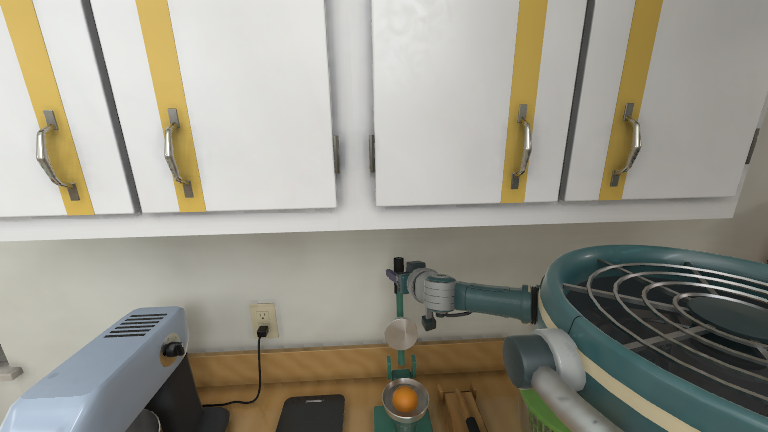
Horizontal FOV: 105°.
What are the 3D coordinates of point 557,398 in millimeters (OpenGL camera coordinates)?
(99, -104, -171)

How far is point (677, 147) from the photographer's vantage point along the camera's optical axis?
0.462 metres

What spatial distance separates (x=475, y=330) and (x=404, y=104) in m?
0.771

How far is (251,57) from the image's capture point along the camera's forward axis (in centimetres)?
39.6

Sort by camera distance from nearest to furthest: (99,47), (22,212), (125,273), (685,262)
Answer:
(685,262) → (99,47) → (22,212) → (125,273)

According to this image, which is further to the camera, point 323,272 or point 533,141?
point 323,272

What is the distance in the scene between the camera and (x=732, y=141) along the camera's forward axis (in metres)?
0.464

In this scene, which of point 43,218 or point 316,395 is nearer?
point 43,218

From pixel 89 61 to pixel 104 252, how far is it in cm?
62.9

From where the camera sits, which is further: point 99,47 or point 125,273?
point 125,273

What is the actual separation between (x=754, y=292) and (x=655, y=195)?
26.3cm

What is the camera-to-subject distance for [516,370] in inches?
7.82

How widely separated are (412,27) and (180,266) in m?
0.832

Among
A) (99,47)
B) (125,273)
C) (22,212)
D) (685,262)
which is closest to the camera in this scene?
(685,262)

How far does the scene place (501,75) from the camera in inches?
16.50

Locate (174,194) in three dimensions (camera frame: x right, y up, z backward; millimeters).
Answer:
(-308, 32, -440)

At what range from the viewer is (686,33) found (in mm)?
417

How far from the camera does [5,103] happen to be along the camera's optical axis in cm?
39.5

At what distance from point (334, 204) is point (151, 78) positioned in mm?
292

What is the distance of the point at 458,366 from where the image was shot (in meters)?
0.943

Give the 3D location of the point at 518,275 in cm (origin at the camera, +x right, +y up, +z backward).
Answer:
(40.0, -17.7, -88.9)

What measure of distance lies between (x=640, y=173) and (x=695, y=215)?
0.155m

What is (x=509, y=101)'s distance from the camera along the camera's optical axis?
42.9cm
